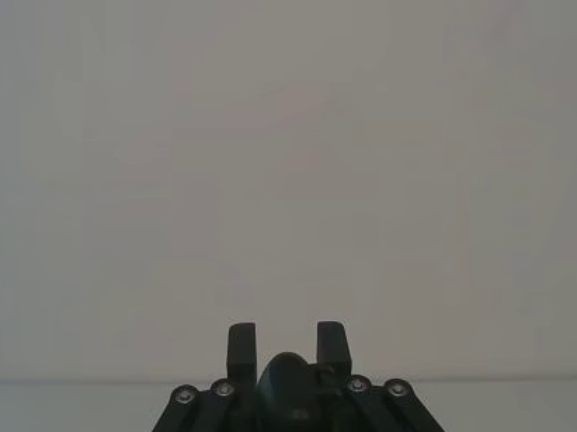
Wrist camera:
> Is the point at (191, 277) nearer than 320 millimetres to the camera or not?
No
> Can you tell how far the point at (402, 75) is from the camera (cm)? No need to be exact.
55 centimetres
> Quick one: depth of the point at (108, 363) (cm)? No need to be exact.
77 centimetres
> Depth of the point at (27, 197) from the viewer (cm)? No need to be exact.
71 centimetres
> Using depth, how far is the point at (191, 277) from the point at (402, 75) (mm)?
349 millimetres
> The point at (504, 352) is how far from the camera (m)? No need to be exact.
0.61 metres
